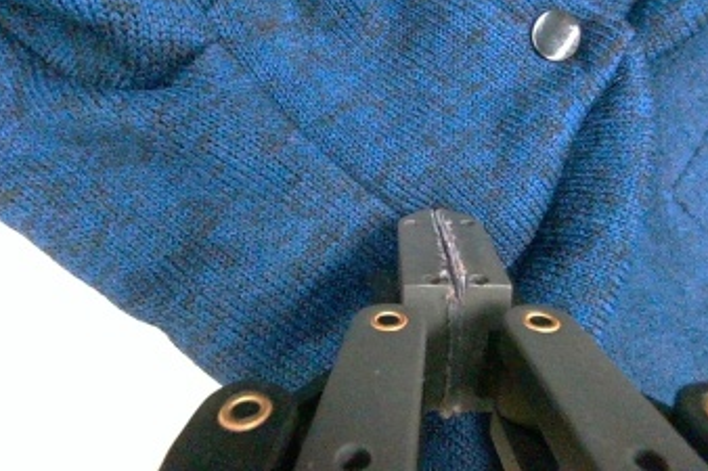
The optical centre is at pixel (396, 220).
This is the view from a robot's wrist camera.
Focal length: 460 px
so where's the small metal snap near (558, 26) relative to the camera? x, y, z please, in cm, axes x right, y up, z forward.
[4.6, 5.5, 12.8]
